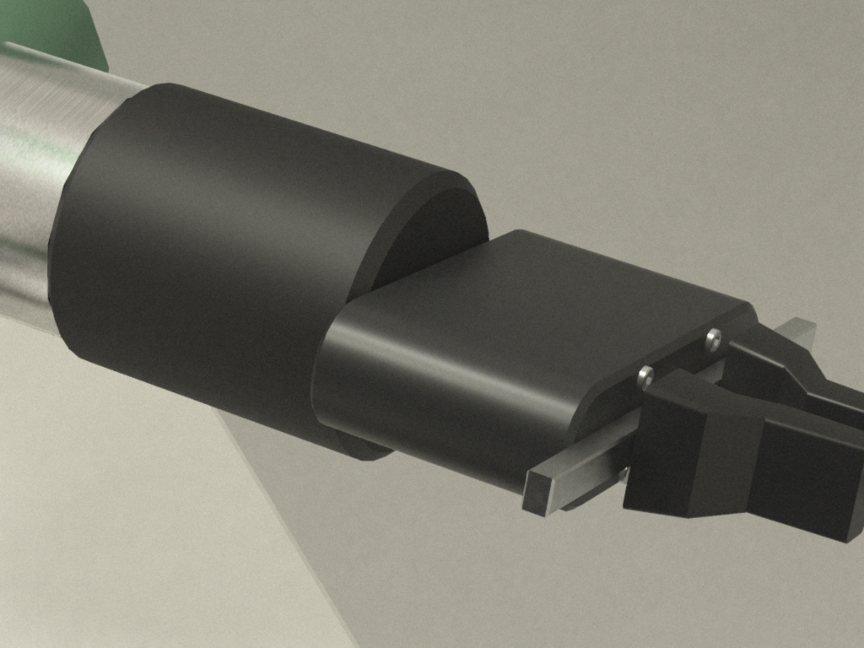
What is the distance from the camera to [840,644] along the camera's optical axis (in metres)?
1.75

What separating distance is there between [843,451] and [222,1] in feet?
5.08

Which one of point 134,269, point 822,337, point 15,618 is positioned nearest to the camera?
point 134,269

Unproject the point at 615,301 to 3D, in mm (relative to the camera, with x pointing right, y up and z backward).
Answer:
(39, 5, -685)

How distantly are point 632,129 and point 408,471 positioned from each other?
33.0 centimetres

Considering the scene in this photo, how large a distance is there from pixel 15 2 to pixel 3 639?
0.19 m

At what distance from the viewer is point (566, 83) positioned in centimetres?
208.9

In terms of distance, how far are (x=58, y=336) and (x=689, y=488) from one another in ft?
0.53

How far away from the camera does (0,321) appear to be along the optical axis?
3.102 ft

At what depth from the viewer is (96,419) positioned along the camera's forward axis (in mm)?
916

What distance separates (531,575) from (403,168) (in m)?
1.11

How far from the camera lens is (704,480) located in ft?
2.11

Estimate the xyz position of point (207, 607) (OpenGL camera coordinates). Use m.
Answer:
(-0.060, -0.076, -0.866)

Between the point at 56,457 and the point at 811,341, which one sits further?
the point at 56,457

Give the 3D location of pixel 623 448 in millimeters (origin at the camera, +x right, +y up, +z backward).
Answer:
(38, -24, -639)

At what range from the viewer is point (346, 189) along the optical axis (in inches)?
26.72

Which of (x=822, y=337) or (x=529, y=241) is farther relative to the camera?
(x=822, y=337)

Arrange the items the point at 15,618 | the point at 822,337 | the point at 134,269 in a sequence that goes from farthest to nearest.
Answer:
the point at 822,337 → the point at 15,618 → the point at 134,269

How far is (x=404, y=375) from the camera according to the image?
2.116 feet

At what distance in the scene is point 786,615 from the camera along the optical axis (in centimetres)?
176.2

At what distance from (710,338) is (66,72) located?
15.8cm

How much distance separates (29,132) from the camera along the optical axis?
708 millimetres
